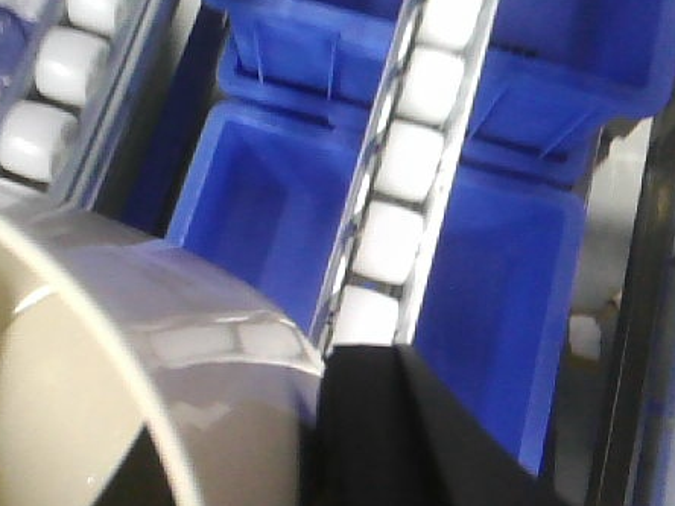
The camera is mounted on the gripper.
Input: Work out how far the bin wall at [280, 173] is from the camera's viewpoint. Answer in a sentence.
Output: That's 30.3 inches.
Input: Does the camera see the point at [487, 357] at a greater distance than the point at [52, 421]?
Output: yes
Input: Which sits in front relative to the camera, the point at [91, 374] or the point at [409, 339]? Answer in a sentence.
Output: The closer one is the point at [91, 374].
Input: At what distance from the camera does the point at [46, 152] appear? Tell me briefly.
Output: Somewhere near 11.6 inches.
